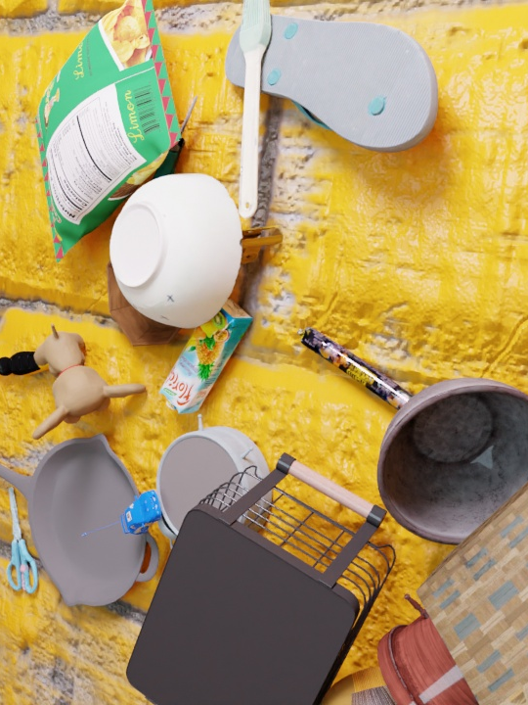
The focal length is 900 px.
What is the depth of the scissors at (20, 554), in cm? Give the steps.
Edge pixels: (14, 488), (14, 589)
Real size parallel to the image plane ≈ 13.0 cm
Apparent size = 589 − 488 = 101 px
Depth = focal length × real size / apparent size = 900 × 13.0 / 101 = 115.8 cm
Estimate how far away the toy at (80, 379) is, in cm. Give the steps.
Edge pixels: (32, 436), (145, 386)
Real size parallel to the image plane ≈ 13.9 cm
Apparent size = √((145 − 32)² + (436 − 386)²) = 124 px
Depth = focal length × real size / apparent size = 900 × 13.9 / 124 = 100.9 cm
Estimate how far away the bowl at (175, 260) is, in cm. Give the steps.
Edge pixels: (177, 174), (177, 328)
Real size parallel to the image plane ≈ 15.0 cm
Apparent size = 328 − 174 = 154 px
Depth = focal length × real size / apparent size = 900 × 15.0 / 154 = 87.7 cm
